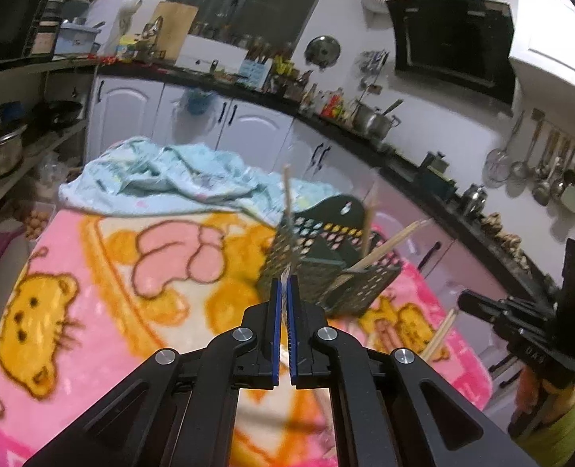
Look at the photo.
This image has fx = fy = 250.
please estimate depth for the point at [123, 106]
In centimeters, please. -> roughly 98.4 cm
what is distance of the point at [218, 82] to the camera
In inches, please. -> roughly 51.3 in
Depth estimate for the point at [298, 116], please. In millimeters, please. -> roughly 1379 mm
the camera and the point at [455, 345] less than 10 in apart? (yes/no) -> no
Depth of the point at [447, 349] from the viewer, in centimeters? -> roughly 37.5 cm
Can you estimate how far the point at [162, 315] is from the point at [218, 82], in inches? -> roughly 60.1 in
